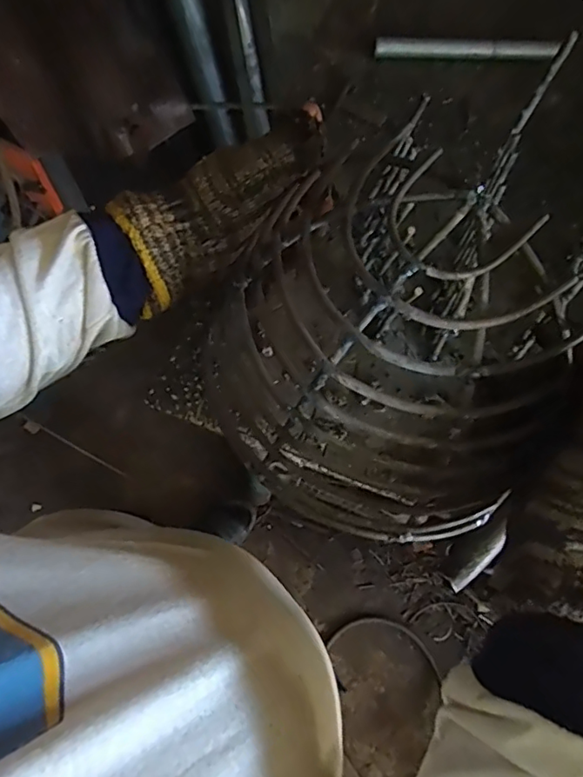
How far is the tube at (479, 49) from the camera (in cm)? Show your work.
Edge pixels: (374, 48), (560, 48)
Physical size ≈ 18.7 cm
Apparent size = 560 - 374 = 186 px
Focal length ≈ 550 px
Depth = focal length × physical size / apparent size = 550 × 18.7 / 186 = 55.3 cm
